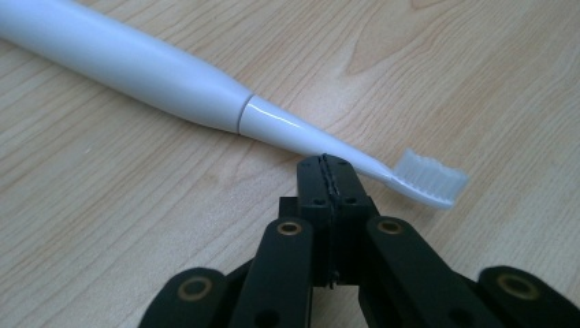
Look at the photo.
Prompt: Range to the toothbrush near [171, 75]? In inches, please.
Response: approximately 4.3in

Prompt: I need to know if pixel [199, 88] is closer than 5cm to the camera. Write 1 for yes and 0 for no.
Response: 0

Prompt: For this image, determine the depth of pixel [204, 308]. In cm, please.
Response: approximately 5.2cm

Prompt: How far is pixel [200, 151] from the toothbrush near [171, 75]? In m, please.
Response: approximately 0.030m

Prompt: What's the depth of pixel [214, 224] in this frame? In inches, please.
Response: approximately 4.3in

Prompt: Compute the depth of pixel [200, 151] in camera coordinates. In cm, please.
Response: approximately 11.9cm

